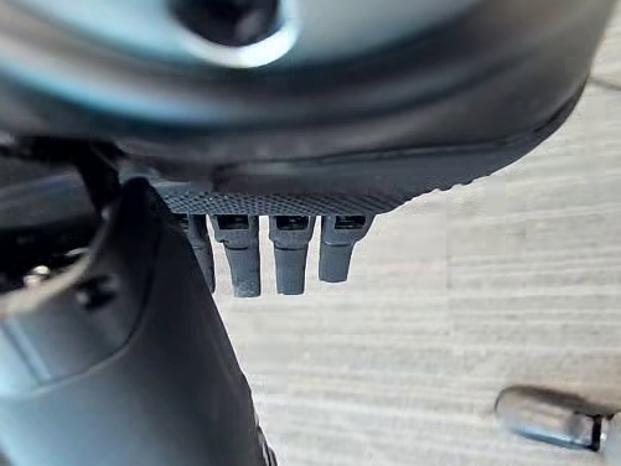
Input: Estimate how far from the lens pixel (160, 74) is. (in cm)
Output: I'd estimate 4.9 centimeters.
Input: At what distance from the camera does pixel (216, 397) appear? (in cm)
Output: Around 6.7 centimeters.
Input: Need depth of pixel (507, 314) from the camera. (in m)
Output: It's about 0.585 meters away.
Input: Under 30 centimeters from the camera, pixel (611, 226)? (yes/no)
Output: No
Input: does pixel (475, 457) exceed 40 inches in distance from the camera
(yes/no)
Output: No
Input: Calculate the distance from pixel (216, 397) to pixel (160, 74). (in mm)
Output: I'd say 54 millimeters.
